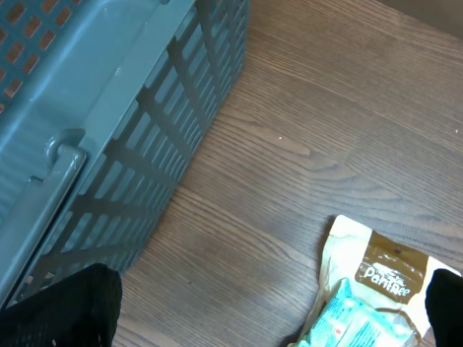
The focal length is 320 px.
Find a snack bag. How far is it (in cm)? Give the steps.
Location: (377, 272)
Endpoints: (320, 281), (427, 331)
Size in pixels = √((427 - 320)² + (331 - 281)²) = 118 px
Actual size ≈ 12.7 cm
Depth = focal length × actual size / size in pixels = 320 × 12.7 / 118 = 34.4 cm
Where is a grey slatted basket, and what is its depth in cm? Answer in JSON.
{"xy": [97, 71], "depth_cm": 42.0}
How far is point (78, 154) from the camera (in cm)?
15.3
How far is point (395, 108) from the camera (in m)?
0.437
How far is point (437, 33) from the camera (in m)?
0.462
